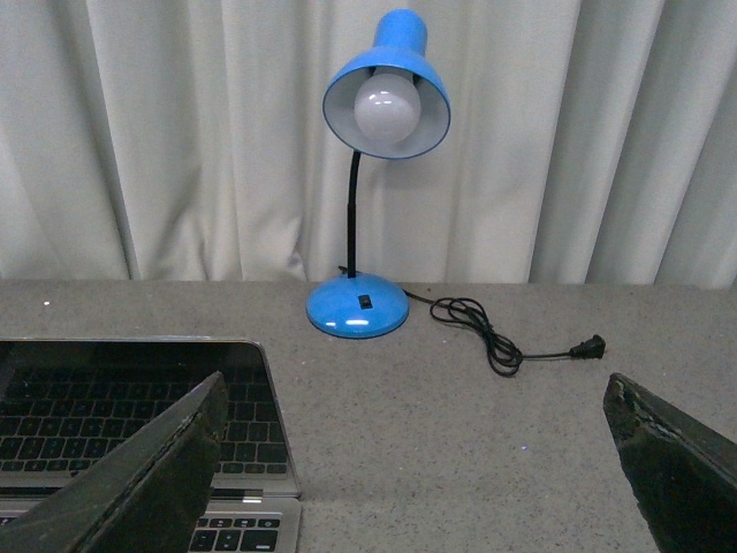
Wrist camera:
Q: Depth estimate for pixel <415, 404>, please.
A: The distance from the camera to pixel <415, 404> is 18.7 in.
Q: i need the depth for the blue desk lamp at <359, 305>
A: The blue desk lamp at <359, 305> is at a depth of 23.1 in.
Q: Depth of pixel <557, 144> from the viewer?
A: Judging by eye, pixel <557, 144> is 24.2 in from the camera.
